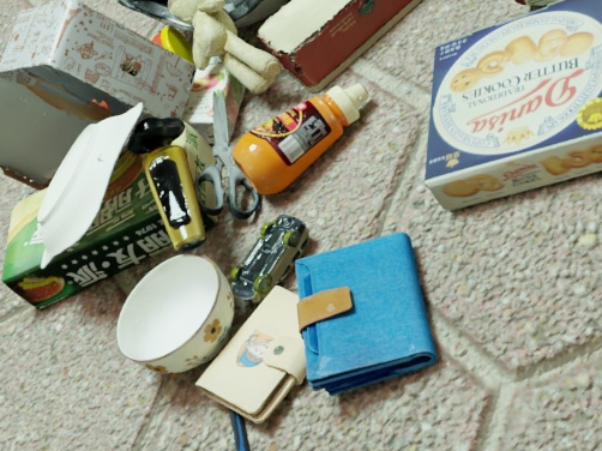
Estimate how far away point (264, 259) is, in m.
0.997
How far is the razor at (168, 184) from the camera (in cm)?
105.7
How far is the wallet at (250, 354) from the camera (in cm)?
94.2
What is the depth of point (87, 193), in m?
1.081
